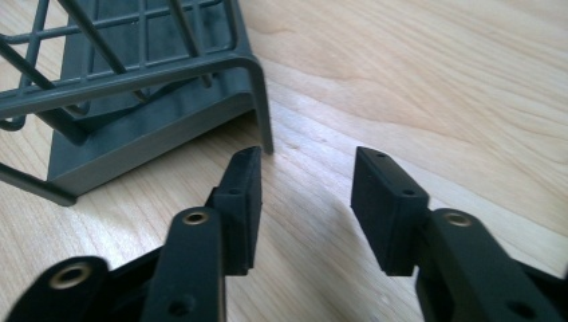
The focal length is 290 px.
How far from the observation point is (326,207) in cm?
12.1

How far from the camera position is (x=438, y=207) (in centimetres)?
12.0

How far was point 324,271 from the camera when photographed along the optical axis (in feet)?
0.362

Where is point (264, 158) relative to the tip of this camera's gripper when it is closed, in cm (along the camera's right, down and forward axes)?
(-1.7, -0.9, 1.9)

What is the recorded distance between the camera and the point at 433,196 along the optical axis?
0.122 metres

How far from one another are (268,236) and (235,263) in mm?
43

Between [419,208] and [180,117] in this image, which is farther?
[180,117]

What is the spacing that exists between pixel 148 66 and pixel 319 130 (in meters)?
0.078

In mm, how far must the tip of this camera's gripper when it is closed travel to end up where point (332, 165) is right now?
22

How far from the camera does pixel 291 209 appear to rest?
121 millimetres

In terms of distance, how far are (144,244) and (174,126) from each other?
50mm

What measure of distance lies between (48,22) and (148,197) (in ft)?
0.472

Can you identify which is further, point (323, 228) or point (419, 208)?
point (323, 228)

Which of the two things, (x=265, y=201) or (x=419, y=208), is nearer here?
(x=419, y=208)

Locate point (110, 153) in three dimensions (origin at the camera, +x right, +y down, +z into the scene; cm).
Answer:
(-6.7, -0.3, 11.3)

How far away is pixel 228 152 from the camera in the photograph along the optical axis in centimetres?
13.5

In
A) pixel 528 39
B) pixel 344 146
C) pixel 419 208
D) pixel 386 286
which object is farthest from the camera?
pixel 528 39

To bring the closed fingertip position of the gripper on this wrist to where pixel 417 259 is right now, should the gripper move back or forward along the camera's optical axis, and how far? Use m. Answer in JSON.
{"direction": "back", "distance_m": 0.037}

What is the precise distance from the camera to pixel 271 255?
114 mm

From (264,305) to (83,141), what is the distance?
0.317ft

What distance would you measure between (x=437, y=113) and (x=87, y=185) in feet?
0.531

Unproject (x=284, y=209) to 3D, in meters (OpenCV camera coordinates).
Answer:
(0.001, 0.020, 0.121)

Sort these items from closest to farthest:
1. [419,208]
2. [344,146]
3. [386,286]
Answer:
[419,208]
[386,286]
[344,146]

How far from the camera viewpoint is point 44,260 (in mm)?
118

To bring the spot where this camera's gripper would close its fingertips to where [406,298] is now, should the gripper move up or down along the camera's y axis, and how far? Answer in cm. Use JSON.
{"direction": "down", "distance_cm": 4.2}

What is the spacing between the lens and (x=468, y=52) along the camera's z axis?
15.5cm

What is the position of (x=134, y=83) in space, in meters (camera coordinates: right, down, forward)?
(-0.044, -0.023, 0.085)
